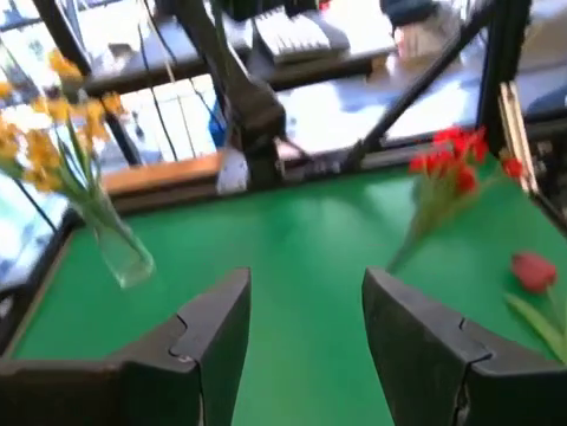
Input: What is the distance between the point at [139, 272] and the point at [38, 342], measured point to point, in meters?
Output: 0.154 meters
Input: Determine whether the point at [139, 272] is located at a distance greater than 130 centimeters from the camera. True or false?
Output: false
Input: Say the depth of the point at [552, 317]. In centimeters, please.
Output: About 38.3 centimeters.
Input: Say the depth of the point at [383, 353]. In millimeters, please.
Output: Roughly 90 millimeters from the viewpoint.
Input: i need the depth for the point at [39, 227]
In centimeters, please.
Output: 224.8 centimeters or so.
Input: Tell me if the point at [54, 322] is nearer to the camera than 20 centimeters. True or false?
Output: false
